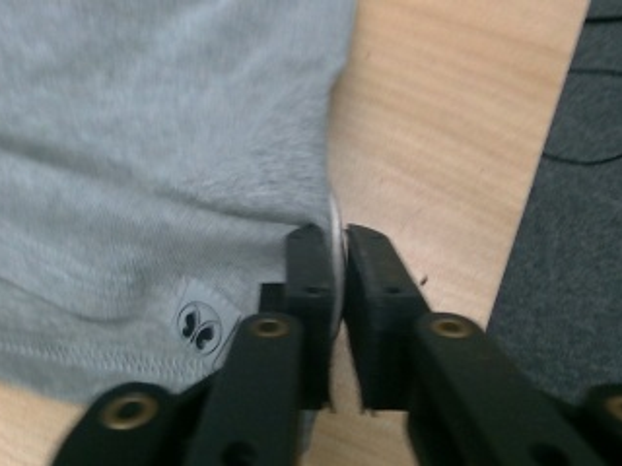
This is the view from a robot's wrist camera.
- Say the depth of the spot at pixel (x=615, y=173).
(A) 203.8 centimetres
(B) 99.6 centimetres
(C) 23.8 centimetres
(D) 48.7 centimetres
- (B)
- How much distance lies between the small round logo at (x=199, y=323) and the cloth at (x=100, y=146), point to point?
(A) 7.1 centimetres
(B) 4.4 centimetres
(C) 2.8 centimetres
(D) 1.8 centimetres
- (A)
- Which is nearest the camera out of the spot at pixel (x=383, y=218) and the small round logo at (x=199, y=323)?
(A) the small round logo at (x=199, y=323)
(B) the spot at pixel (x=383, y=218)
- (A)
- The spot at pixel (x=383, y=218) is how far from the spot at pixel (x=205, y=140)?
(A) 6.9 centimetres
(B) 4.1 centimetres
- (A)
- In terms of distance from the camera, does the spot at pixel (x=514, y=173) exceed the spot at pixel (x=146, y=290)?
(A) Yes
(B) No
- (A)
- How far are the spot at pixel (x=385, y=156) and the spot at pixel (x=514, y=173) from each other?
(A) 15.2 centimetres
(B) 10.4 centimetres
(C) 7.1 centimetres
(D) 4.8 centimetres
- (D)
